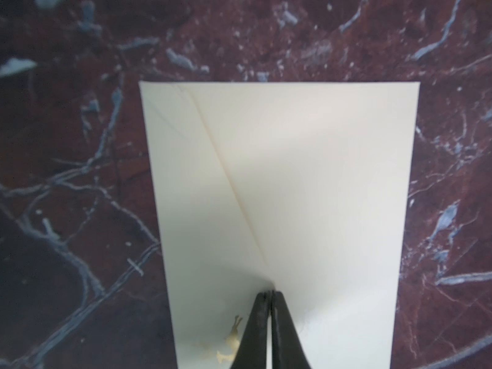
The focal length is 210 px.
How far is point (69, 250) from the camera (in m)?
0.085
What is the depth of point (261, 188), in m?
0.088
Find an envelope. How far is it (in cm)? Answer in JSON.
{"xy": [280, 163], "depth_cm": 8.7}
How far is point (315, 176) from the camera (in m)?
0.089
